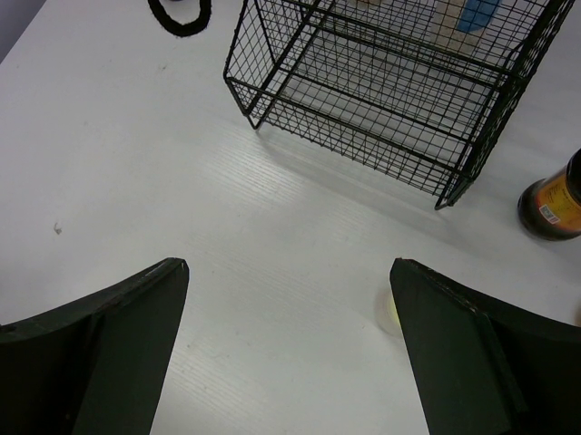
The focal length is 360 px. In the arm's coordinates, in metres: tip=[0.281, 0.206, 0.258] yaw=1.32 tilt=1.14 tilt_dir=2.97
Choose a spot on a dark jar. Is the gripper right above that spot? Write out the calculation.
Dark jar: pixel (550, 204)
Going straight down, the gripper lands at: (331, 299)
Offset right in the image ≈ 0.207 m
Offset up in the image ≈ 0.078 m
Image right, in the arm's axes = (cos(yaw), sin(yaw)) = (cos(1.32), sin(1.32)) = (0.248, 0.969)
Image up, in the arm's axes = (-sin(yaw), cos(yaw)) = (-0.969, 0.248)
Move = offset right · image right + offset up · image up = 0.207 · (0.248, 0.969) + 0.078 · (-0.969, 0.248) = (-0.024, 0.220) m
Goal = tip + move = (0.281, 0.206) + (-0.024, 0.220) = (0.257, 0.426) m
Distance to move = √((-0.024)² + 0.220²) = 0.221 m
Lined up (within 0.02 m)? 0.221 ≥ 0.02, so no
